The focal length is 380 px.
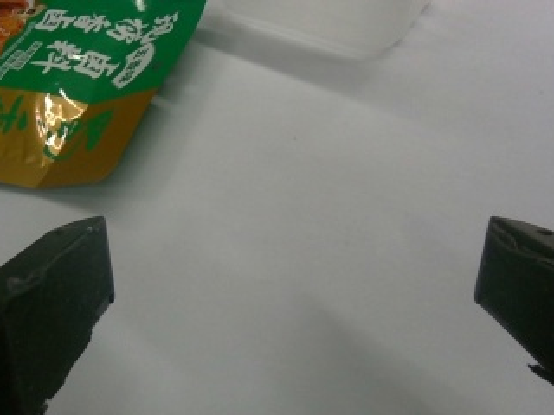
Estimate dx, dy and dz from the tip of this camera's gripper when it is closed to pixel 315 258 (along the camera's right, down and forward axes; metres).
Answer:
(0.012, 0.015, 0.047)

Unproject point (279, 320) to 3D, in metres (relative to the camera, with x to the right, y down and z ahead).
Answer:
(0.001, 0.044, 0.146)

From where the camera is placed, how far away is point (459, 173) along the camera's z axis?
0.182 metres

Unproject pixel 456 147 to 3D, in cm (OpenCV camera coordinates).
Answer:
(8.9, -3.0, 19.2)

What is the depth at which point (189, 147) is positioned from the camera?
197 mm

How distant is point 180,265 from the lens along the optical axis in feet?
0.527

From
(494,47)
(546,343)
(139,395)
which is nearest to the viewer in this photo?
(546,343)

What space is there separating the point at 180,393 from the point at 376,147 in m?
0.142

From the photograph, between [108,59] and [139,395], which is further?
[108,59]

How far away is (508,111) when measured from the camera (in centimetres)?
20.5

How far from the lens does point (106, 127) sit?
0.182 metres

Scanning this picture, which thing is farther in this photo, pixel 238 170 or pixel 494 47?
pixel 494 47

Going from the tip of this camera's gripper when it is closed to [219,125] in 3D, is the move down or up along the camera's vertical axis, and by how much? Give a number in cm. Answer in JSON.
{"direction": "up", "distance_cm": 5.2}

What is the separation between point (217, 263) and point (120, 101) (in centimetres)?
10.3

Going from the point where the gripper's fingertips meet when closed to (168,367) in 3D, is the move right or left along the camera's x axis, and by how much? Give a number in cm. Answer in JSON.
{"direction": "left", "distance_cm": 4.4}

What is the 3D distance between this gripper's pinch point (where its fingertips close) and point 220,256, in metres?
0.059

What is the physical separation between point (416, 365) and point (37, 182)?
0.613 feet

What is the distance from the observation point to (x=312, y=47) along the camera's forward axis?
0.791ft

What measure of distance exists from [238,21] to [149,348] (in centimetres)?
22.1

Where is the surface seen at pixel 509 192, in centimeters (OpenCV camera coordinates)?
(10.6, -0.7, 17.6)

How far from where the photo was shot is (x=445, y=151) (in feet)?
0.624

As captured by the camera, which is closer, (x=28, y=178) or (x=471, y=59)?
(x=28, y=178)

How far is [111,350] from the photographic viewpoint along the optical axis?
0.141 metres

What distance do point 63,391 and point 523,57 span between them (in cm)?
29.1

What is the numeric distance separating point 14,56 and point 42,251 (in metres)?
0.220

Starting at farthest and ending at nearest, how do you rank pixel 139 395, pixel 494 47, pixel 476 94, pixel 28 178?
pixel 494 47, pixel 476 94, pixel 28 178, pixel 139 395

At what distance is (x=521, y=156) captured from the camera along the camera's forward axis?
0.187 m
